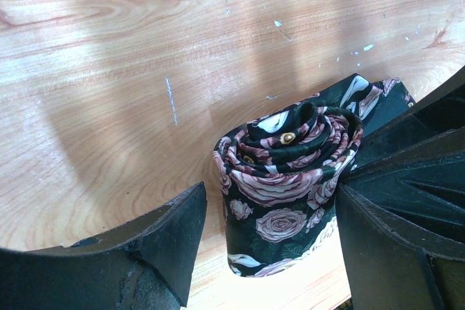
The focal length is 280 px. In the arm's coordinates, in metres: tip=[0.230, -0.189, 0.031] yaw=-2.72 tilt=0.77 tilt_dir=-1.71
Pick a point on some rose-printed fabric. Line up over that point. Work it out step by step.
Rose-printed fabric: pixel (285, 155)
Where the gripper would land: (271, 190)
Gap right in the picture ≈ -0.003 m
Gap up in the picture ≈ 0.024 m
Picture right, in the arm's axes = (cos(yaw), sin(yaw)) = (cos(-2.72), sin(-2.72)) = (-0.912, -0.409)
Picture up, in the arm's axes = (-sin(yaw), cos(yaw)) = (0.409, -0.912)
Move = gap right * picture right + gap up * picture up = -0.003 * (-0.912, -0.409) + 0.024 * (0.409, -0.912) = (0.013, -0.021) m
Target = tip + move = (0.230, -0.189) + (0.013, -0.021) = (0.243, -0.210) m
Distance to move = sqrt(0.013^2 + (-0.021)^2) = 0.025 m
Lined up to begin with (within 0.02 m)? 0.025 >= 0.02, so no
